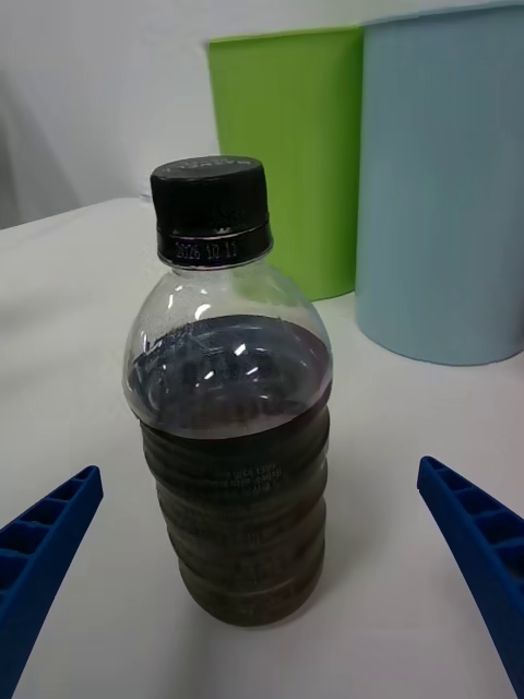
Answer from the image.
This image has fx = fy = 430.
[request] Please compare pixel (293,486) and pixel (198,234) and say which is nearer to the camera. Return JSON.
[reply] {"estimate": "pixel (198,234)"}
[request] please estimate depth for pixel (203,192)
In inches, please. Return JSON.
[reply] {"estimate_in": 4.0}
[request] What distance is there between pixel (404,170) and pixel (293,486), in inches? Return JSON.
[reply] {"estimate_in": 8.8}
